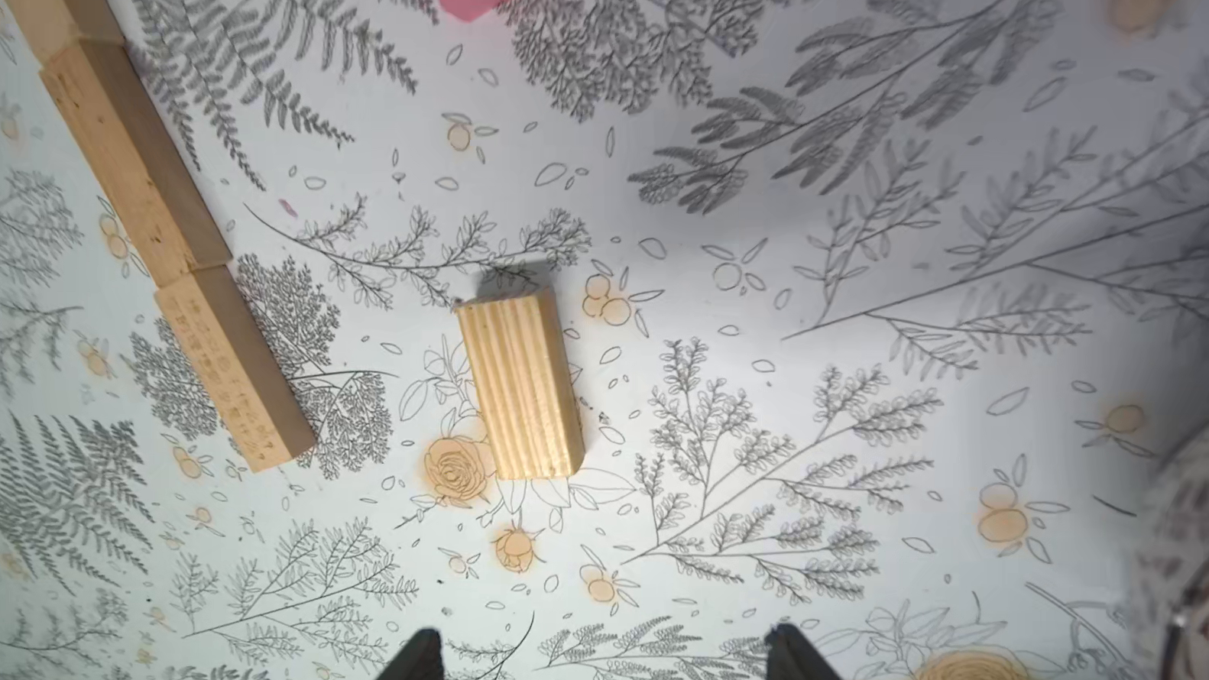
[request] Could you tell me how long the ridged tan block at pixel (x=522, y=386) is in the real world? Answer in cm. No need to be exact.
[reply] ~6 cm
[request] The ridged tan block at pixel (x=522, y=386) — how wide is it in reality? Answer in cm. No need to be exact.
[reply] ~3 cm
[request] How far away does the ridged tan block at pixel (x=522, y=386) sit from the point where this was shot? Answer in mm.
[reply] ~176 mm
